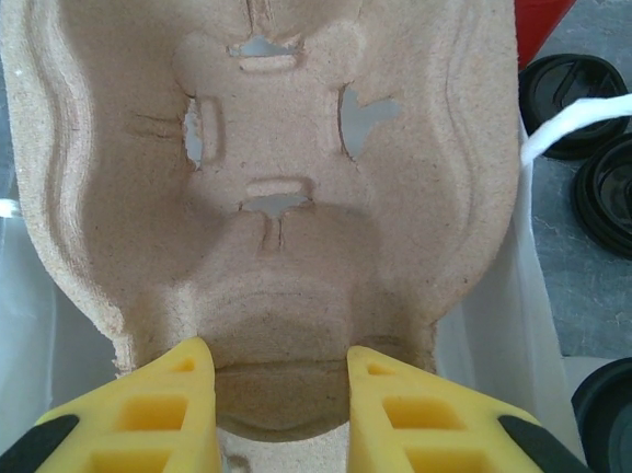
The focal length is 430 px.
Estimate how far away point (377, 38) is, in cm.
10.6
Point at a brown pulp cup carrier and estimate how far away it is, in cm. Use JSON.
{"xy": [122, 39], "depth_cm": 9.8}
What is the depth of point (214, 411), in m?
0.068
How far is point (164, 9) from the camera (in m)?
0.103
